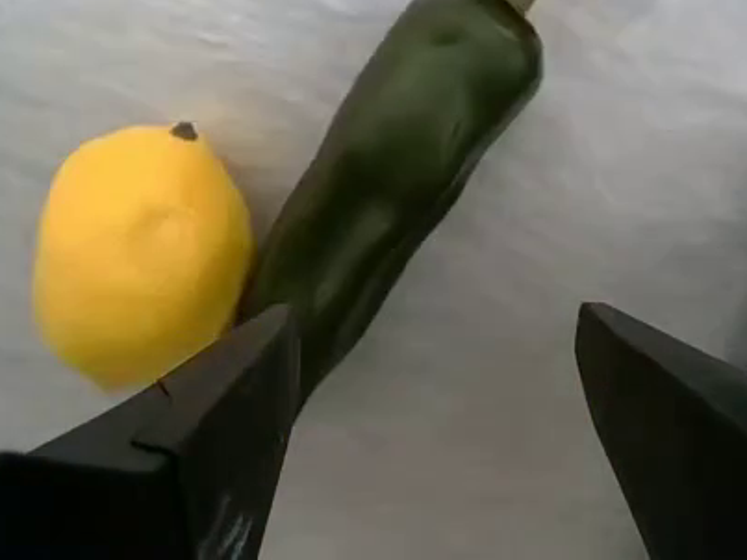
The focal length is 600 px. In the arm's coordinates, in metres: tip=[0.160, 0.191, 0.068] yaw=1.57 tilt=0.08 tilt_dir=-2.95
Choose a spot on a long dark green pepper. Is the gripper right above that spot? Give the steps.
Long dark green pepper: pixel (395, 171)
Going straight down, the gripper lands at: (431, 254)
Gap right in the image ≈ -0.010 m
Gap up in the image ≈ 0.023 m
Image right, in the arm's axes = (cos(yaw), sin(yaw)) = (cos(1.57), sin(1.57)) = (0.001, 1.000)
Image up, in the arm's axes = (-sin(yaw), cos(yaw)) = (-1.000, 0.001)
Move = gap right · image right + gap up · image up = -0.010 · (0.001, 1.000) + 0.023 · (-1.000, 0.001) = (-0.023, -0.010) m
New position = tip + move = (0.160, 0.191) + (-0.023, -0.010) = (0.137, 0.181) m
Distance to move = √((-0.023)² + (-0.010)²) = 0.025 m
Lined up (within 0.02 m)? 0.025 ≥ 0.02, so no
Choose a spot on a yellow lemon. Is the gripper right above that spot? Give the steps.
Yellow lemon: pixel (141, 254)
Going straight down, the gripper lands at: (431, 254)
Gap right in the image ≈ -0.065 m
Gap up in the image ≈ 0.006 m
Image right, in the arm's axes = (cos(yaw), sin(yaw)) = (cos(1.57), sin(1.57)) = (0.001, 1.000)
Image up, in the arm's axes = (-sin(yaw), cos(yaw)) = (-1.000, 0.001)
Move = gap right · image right + gap up · image up = -0.065 · (0.001, 1.000) + 0.006 · (-1.000, 0.001) = (-0.006, -0.065) m
New position = tip + move = (0.160, 0.191) + (-0.006, -0.065) = (0.154, 0.126) m
Distance to move = √((-0.006)² + (-0.065)²) = 0.065 m
Lined up (within 0.02 m)? 0.065 ≥ 0.02, so no
